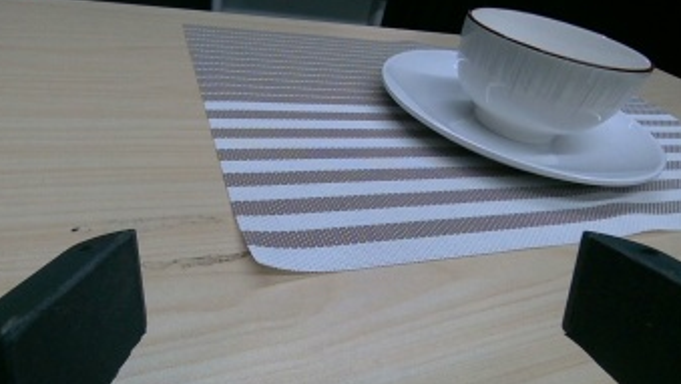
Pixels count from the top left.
Let's figure out how wide the bowl is. I need it in centimetres. -> I'd say 9.9 cm.
Range to the saucer? I need it in centimetres. -> 29.7 cm, roughly.
How long would a straight line from the saucer at 611,155 to the bowl at 551,77 be? I need it in centimetres. -> ~9.7 cm
